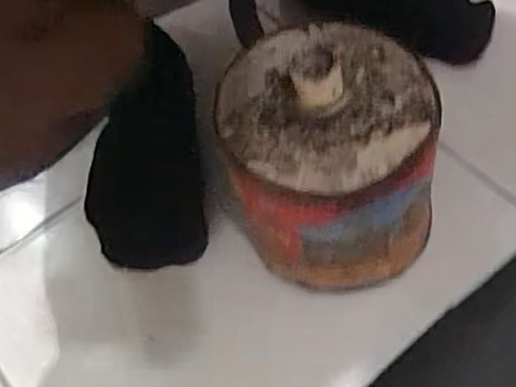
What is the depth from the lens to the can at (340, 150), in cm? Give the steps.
Edges: (327, 23), (327, 290)
Real size across the view: about 19.4 cm
Apparent size = 290 - 23 = 267 px
Focal length: about 620 px
Distance = focal length * real size / apparent size = 620 * 19.4 / 267 = 45.0 cm
